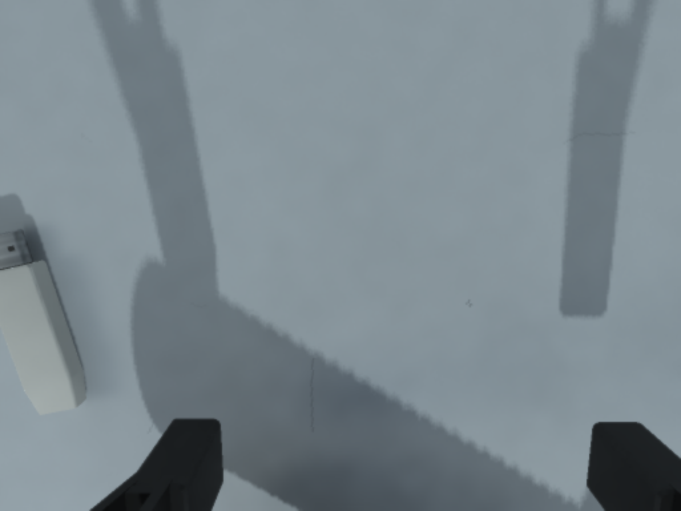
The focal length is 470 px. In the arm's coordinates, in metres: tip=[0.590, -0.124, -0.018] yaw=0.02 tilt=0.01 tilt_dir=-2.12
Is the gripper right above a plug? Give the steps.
Plug: pixel (37, 329)
Going straight down, the gripper lands at: (396, 410)
Offset right in the picture ≈ -0.073 m
Offset up in the picture ≈ 0.019 m
Picture right, in the arm's axes = (cos(yaw), sin(yaw)) = (cos(0.02), sin(0.02)) = (1.000, 0.020)
Picture up, in the arm's axes = (-sin(yaw), cos(yaw)) = (-0.020, 1.000)
Move = offset right * picture right + offset up * picture up = -0.073 * (1.000, 0.020) + 0.019 * (-0.020, 1.000) = (-0.073, 0.018) m
New position = tip + move = (0.590, -0.124) + (-0.073, 0.018) = (0.517, -0.106) m
Distance to move = sqrt((-0.073)^2 + 0.018^2) = 0.075 m
Lined up (within 0.02 m)? 0.075 >= 0.02, so no
